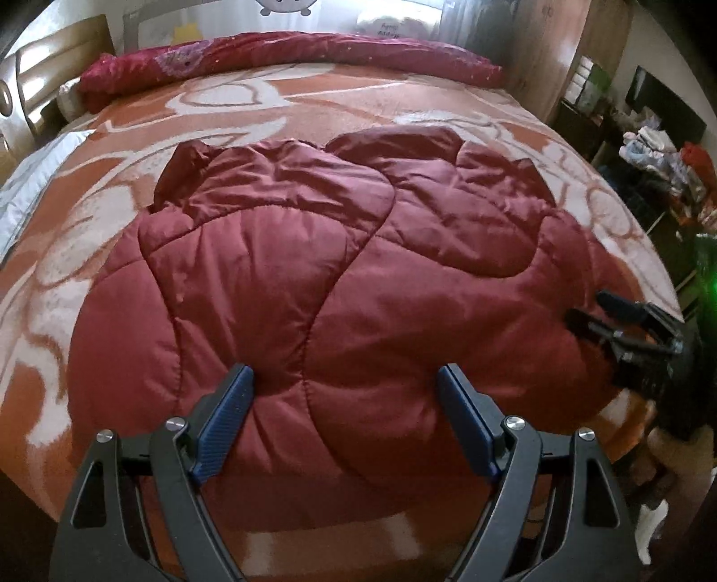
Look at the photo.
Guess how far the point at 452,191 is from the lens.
7.0 inches
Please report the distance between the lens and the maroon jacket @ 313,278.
5.1 inches
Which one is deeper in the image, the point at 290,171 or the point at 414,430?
the point at 290,171
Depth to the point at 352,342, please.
4.6 inches
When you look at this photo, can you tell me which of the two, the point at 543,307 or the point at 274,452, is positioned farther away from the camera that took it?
the point at 543,307
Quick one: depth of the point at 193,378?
4.1 inches
